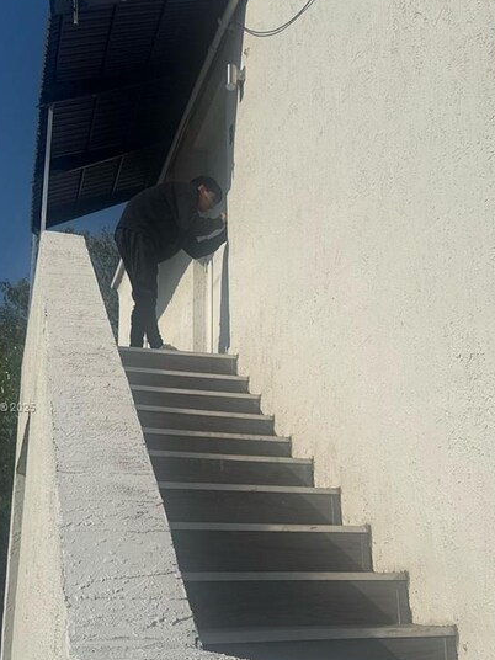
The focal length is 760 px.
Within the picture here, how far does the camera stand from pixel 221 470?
371cm

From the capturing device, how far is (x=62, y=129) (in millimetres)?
7904

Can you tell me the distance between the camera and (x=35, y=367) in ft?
14.0

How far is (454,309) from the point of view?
2735 mm

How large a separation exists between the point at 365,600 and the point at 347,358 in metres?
1.25

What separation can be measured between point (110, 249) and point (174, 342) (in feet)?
47.8

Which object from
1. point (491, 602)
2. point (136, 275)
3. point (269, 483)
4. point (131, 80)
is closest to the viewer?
point (491, 602)

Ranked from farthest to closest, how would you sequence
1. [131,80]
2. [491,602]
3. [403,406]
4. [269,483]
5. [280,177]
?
1. [131,80]
2. [280,177]
3. [269,483]
4. [403,406]
5. [491,602]

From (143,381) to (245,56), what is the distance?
2.91 meters

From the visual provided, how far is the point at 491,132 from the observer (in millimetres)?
2557

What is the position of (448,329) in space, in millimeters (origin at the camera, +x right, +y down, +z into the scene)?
(732, -1, 2769)

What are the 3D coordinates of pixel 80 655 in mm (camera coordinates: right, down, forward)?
(-313, 608, 1383)

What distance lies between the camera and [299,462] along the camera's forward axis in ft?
13.1

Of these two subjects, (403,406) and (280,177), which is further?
(280,177)

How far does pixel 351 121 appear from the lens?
150 inches

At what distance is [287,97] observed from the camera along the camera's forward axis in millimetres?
4902

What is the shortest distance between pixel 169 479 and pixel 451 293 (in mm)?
1601

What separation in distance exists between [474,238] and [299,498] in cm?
158

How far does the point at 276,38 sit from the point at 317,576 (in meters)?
3.71

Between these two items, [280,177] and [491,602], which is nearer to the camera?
[491,602]

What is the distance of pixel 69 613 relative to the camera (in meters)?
1.55

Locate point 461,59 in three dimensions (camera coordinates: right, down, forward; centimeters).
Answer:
(76, -96, 281)
